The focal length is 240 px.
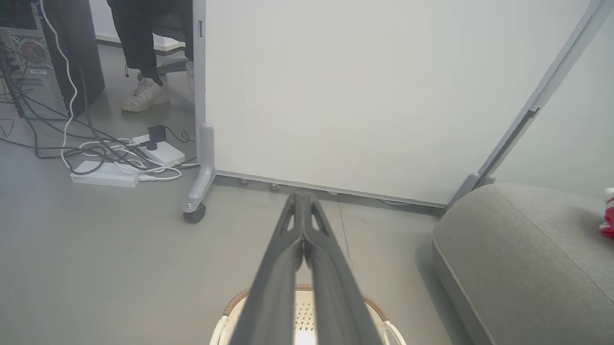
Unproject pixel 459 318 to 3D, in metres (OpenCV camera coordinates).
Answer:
(0.386, 0.382, 0.552)

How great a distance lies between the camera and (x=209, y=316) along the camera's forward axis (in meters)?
0.454

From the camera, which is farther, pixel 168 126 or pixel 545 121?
pixel 168 126

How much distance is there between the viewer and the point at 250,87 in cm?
59.4

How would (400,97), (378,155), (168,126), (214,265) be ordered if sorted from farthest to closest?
(168,126) → (378,155) → (400,97) → (214,265)

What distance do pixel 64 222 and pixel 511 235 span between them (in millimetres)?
1010

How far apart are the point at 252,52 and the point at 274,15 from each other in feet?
0.318

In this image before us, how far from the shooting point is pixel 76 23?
867 millimetres

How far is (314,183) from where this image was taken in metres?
0.799

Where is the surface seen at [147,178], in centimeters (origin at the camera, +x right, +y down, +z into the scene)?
(-50.1, 4.2, 73.5)

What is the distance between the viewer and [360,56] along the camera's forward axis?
0.562 meters

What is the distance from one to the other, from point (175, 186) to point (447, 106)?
2.813 feet

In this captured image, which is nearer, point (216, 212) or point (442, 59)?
point (442, 59)

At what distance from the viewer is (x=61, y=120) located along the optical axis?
87.0 centimetres

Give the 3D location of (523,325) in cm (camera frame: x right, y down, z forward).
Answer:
(38.1, 27.8, 37.2)

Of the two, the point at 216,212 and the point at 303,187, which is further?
the point at 303,187

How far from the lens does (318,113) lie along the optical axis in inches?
25.52

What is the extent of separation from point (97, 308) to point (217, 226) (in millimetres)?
289

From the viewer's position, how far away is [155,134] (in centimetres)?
87.8

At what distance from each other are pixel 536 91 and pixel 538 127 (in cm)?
13.8

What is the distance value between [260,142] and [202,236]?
302 mm

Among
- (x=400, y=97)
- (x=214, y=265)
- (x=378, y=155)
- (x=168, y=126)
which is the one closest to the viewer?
(x=214, y=265)

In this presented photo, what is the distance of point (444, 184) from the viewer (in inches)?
33.00
